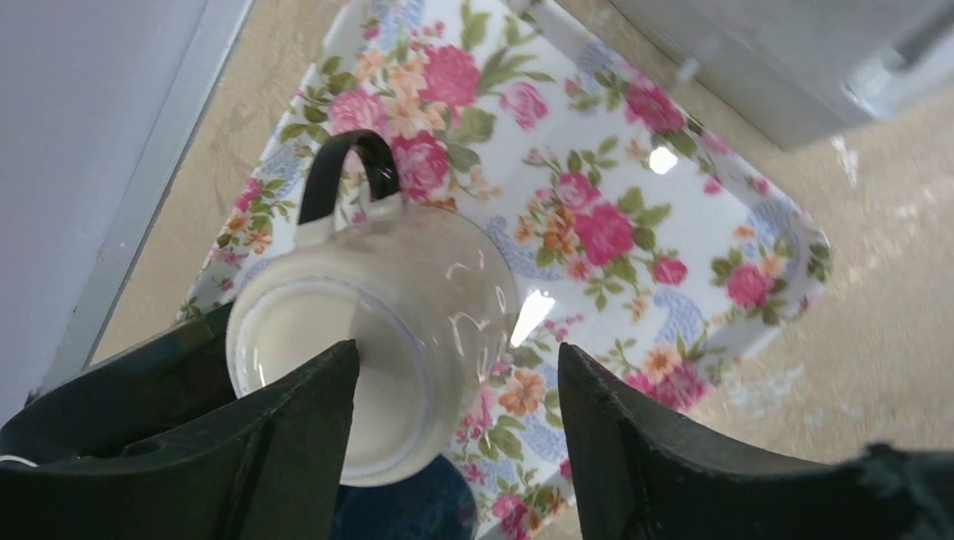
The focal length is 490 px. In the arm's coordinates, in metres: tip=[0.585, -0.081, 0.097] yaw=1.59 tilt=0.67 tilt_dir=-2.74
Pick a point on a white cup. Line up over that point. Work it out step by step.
White cup: at (395, 284)
Where the gripper would land: (458, 353)
Error right in the picture ~ -0.016 m
Error up in the picture ~ 0.023 m
Picture right, in the arm's axes = (cos(yaw), sin(yaw)) = (cos(1.59), sin(1.59)) = (-0.019, 1.000)
Picture up, in the arm's axes = (-sin(yaw), cos(yaw)) = (-1.000, -0.019)
Move = error right * picture right + error up * picture up = -0.016 * (-0.019, 1.000) + 0.023 * (-1.000, -0.019) = (-0.023, -0.016) m
Target = tip + move = (0.585, -0.081) + (-0.023, -0.016) = (0.562, -0.097) m
Length of the move = sqrt((-0.023)**2 + (-0.016)**2) = 0.028 m
Already lined up (within 0.02 m)? 0.028 >= 0.02, so no
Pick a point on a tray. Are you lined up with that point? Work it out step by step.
Tray: at (664, 252)
Where the gripper would land: (458, 353)
Error right in the picture ~ 0.063 m
Error up in the picture ~ 0.022 m
Picture right, in the arm's axes = (cos(yaw), sin(yaw)) = (cos(1.59), sin(1.59)) = (-0.019, 1.000)
Picture up, in the arm's axes = (-sin(yaw), cos(yaw)) = (-1.000, -0.019)
Move = error right * picture right + error up * picture up = 0.063 * (-0.019, 1.000) + 0.022 * (-1.000, -0.019) = (-0.023, 0.063) m
Target = tip + move = (0.585, -0.081) + (-0.023, 0.063) = (0.562, -0.018) m
Length of the move = sqrt((-0.023)**2 + 0.063**2) = 0.067 m
Lined up (within 0.02 m)? 0.067 >= 0.02, so no
